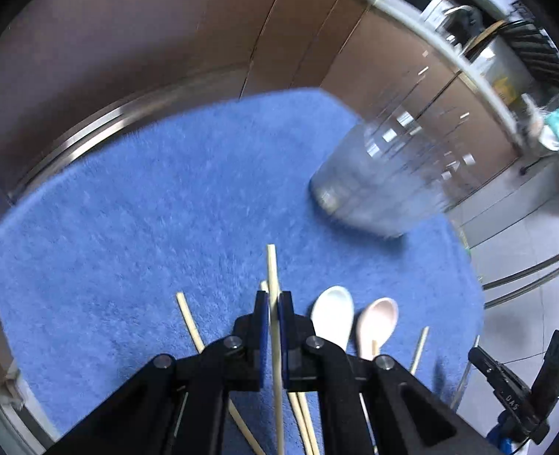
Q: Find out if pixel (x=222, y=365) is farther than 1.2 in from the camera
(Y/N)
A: Y
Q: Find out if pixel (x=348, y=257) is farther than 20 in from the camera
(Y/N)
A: N
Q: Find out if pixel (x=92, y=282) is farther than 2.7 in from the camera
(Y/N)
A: Y
